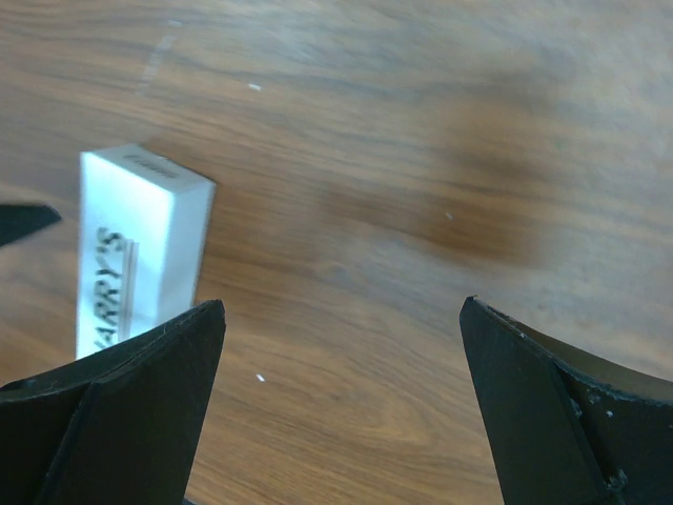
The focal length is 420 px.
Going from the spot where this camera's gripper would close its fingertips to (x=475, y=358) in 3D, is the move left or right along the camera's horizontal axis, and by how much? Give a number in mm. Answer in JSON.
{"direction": "right", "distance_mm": 44}

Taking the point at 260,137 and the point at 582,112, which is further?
the point at 260,137

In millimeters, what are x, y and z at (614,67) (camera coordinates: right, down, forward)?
(100, -71, 152)

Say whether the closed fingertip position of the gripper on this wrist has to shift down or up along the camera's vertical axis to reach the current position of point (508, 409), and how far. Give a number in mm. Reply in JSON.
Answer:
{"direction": "down", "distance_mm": 21}

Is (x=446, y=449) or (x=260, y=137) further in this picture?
(x=446, y=449)

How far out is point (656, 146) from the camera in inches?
6.15

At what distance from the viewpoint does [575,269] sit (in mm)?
182

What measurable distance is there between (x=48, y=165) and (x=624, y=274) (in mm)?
330

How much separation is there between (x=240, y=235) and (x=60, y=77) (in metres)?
0.140

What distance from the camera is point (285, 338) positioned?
0.249 metres

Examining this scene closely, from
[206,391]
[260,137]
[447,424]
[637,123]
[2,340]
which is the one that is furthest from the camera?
[2,340]

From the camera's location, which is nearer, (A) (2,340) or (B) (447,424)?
(B) (447,424)

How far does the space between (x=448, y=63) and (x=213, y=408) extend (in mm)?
263

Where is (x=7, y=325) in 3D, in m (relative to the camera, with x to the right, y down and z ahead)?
(-0.284, 0.056, 0.345)

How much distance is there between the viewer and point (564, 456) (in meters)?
0.080

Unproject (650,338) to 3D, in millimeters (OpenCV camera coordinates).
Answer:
(136, 35, 181)

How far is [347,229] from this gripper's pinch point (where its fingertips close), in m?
0.070

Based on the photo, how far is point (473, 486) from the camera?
242 millimetres

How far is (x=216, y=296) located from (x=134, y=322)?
0.048m

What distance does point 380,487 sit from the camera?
26.8cm

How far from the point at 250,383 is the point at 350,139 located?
0.172 metres

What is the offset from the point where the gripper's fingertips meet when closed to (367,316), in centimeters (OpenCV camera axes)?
(1.4, 1.3, 7.6)

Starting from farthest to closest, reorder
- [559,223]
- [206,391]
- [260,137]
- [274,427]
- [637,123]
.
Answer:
[274,427]
[260,137]
[559,223]
[637,123]
[206,391]

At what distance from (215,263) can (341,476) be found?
164mm

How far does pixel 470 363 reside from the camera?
139mm

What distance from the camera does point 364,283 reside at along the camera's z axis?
219 millimetres

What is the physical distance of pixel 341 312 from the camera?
0.754 feet
